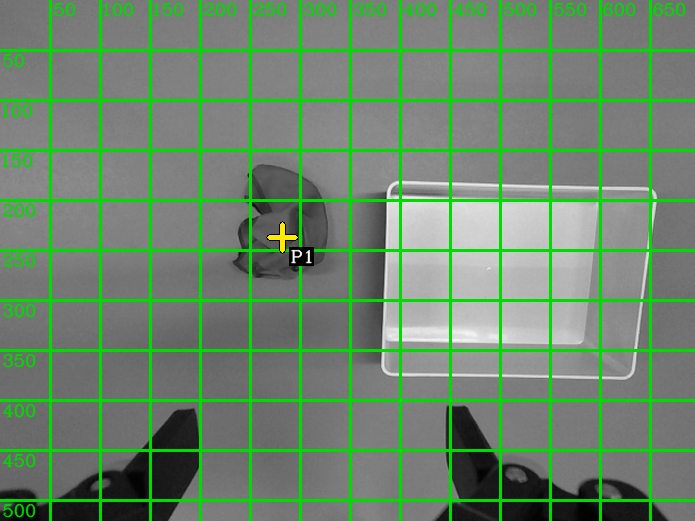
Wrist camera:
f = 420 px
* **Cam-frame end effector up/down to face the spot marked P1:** up
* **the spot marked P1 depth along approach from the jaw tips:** 0.409 m
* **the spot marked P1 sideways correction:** left by 0.075 m
